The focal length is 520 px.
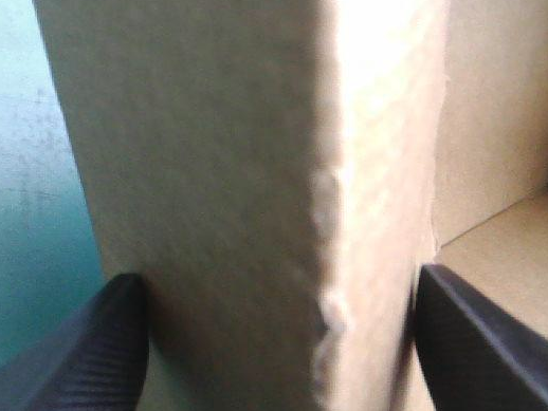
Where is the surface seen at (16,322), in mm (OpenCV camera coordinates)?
(-136, 62, 284)

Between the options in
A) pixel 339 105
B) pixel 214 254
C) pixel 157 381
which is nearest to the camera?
pixel 339 105

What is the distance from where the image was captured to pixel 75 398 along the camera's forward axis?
0.083m

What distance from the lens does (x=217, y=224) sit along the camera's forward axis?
8.6 centimetres

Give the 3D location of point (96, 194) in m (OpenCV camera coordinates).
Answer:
(-0.042, -0.003, 0.126)

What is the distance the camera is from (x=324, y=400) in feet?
0.272

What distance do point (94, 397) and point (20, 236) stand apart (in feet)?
0.755

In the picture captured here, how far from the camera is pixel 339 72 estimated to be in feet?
0.204

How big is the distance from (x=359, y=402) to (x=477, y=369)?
2.0 centimetres

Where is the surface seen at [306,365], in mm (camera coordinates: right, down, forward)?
(5, 24, 81)

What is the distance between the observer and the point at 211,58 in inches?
2.81

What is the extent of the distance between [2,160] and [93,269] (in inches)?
3.14

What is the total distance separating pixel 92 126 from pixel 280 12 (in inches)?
2.61

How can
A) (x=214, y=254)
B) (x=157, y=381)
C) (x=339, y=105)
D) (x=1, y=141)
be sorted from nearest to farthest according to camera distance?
1. (x=339, y=105)
2. (x=214, y=254)
3. (x=157, y=381)
4. (x=1, y=141)

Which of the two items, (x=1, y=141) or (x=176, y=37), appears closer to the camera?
(x=176, y=37)

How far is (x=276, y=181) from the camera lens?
0.071 metres

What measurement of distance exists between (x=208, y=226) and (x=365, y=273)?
0.088ft

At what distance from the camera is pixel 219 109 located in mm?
74

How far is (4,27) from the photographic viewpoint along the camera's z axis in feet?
1.009

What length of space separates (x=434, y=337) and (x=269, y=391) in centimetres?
3.7

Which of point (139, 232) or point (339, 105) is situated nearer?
point (339, 105)

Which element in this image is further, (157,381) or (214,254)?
(157,381)

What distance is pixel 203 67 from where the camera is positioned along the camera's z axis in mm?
73
